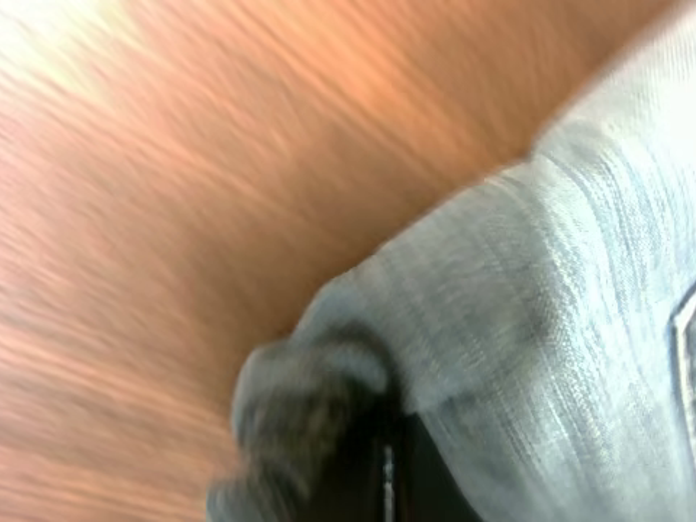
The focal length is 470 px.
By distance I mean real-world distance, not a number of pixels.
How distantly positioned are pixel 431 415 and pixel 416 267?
0.034m

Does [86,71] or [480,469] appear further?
[480,469]

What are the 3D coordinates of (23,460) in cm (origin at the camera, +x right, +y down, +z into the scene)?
(-6.0, 3.7, 9.3)

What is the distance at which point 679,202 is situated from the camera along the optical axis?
0.118m

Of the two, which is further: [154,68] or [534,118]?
[534,118]

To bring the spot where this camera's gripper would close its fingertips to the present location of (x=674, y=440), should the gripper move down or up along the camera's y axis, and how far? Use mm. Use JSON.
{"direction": "down", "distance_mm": 21}

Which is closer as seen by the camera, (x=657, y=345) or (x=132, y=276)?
(x=132, y=276)

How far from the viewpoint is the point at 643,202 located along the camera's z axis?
0.114m

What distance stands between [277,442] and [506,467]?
0.198ft

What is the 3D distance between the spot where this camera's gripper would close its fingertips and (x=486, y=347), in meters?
0.032

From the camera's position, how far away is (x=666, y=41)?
0.368 feet

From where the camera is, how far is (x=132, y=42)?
0.277 ft

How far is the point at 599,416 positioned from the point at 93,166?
132 mm

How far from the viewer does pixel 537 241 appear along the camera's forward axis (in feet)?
0.354

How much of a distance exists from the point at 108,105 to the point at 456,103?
68 millimetres

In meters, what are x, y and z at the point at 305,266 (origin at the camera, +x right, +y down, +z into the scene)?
(-0.009, 0.001, 0.101)

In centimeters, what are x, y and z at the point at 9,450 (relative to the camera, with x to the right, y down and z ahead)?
(-6.2, 3.5, 9.2)

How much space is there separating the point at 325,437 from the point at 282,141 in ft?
0.198

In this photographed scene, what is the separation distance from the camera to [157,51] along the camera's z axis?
86 mm

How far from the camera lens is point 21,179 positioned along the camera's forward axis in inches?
3.31

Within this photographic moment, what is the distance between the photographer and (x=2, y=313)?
87 mm

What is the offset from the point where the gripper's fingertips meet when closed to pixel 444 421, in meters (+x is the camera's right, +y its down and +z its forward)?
(0.014, 0.004, 0.014)

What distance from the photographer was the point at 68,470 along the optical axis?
0.096 metres

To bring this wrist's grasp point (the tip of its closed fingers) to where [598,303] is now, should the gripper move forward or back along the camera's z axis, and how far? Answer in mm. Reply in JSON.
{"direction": "forward", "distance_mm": 20}

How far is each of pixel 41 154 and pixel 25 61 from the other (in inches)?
0.58
